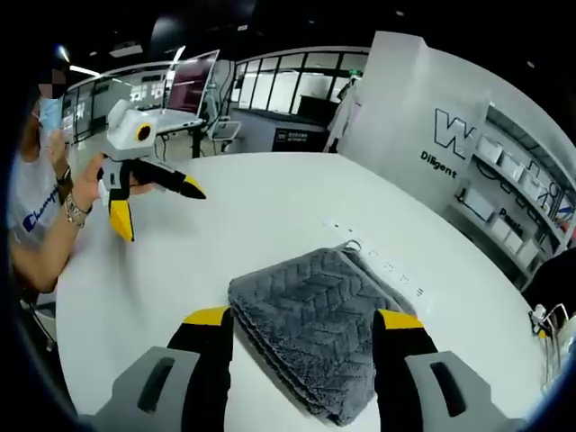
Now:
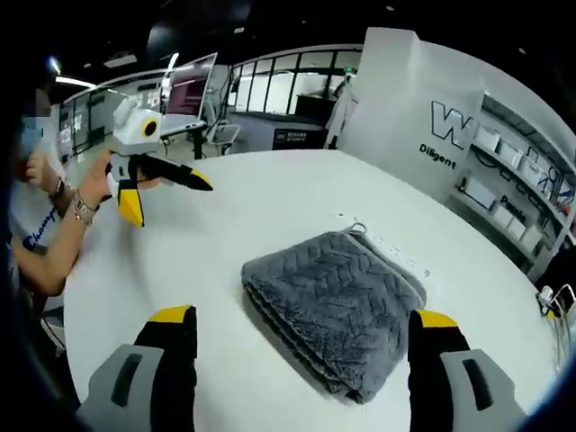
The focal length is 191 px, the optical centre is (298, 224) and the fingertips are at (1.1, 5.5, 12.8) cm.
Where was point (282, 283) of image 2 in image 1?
[268, 305]
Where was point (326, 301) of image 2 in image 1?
[312, 326]
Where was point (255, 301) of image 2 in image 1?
[241, 320]
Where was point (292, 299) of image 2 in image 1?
[278, 323]
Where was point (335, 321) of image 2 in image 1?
[319, 348]
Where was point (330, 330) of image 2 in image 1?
[314, 358]
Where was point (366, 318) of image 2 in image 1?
[352, 344]
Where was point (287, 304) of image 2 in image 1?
[272, 330]
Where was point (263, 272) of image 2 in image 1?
[250, 292]
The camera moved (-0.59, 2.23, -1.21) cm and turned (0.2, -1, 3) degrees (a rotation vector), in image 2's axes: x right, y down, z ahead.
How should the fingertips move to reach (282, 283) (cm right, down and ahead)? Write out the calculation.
In image 1: (268, 305)
Lens distortion: too large to triangulate
Depth by eye: about 18.4 cm
Right of the camera: about -1.6 cm
Down from the camera: about 5.9 cm
Offset = (right, down, depth) - fingertips = (-1.6, 5.9, 18.4) - (1.1, 5.5, 12.8) = (-2.7, 0.4, 5.6) cm
Would the fingertips close on that exact spot? no
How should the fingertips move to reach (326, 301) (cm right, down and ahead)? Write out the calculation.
In image 1: (312, 326)
Lens distortion: too large to triangulate
Depth by eye: about 17.4 cm
Right of the camera: about 2.7 cm
Down from the camera: about 7.4 cm
Offset = (right, down, depth) - fingertips = (2.7, 7.4, 17.4) - (1.1, 5.5, 12.8) = (1.6, 1.9, 4.6) cm
Would the fingertips close on that exact spot? no
